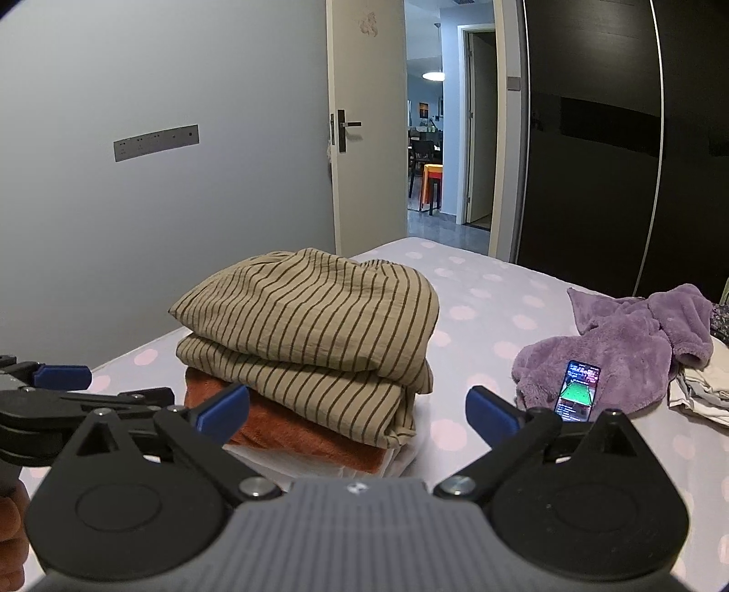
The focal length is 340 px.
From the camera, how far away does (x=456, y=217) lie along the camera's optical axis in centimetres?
371.9

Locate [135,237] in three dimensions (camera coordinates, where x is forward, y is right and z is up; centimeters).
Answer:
(127.4, -103.9, 29.3)

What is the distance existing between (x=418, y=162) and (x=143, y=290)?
11.402ft

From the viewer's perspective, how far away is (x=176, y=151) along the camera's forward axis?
4.200 feet

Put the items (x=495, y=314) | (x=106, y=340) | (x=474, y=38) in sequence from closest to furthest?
(x=495, y=314) → (x=106, y=340) → (x=474, y=38)

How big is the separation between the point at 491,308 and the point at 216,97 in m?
1.515

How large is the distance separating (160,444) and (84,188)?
157.2 cm

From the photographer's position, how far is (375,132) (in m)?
2.006

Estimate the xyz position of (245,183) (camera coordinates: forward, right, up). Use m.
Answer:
(1.592, -0.599, 0.602)

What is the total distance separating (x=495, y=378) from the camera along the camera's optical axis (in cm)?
68.4

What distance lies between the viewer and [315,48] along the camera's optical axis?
151.9 cm

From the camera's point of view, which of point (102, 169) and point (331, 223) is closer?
point (102, 169)

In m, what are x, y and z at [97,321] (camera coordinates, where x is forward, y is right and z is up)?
(1.232, -1.250, -0.096)

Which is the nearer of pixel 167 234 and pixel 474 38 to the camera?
pixel 167 234

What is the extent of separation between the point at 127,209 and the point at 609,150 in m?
2.498

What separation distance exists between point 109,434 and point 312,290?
19.9 centimetres

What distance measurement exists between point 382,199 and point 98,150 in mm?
1798

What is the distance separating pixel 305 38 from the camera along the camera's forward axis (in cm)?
144.9

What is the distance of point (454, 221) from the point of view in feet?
12.329

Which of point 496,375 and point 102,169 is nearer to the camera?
point 496,375

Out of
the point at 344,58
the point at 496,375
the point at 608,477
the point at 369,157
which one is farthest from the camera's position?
the point at 369,157

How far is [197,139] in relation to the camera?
1.330m

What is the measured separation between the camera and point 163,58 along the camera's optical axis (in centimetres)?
103.1
